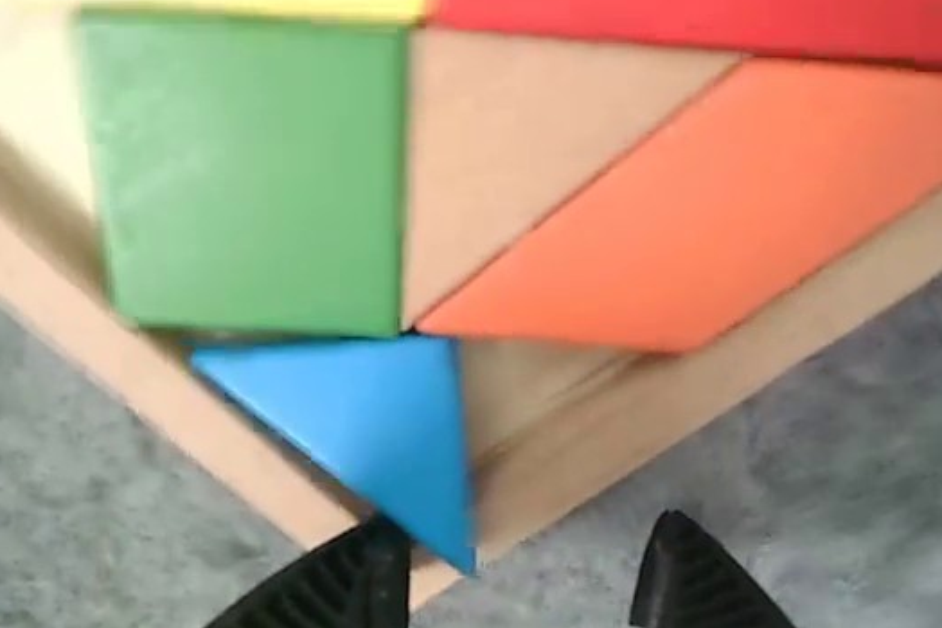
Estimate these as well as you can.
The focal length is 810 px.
### is the small blue triangle down or up from the green square in the frame
down

### Is the green square too wide for the jaws at an opening of 5.2 cm?
No.

### Say right or left: which way should the green square move to be centred horizontally in this photo?
right

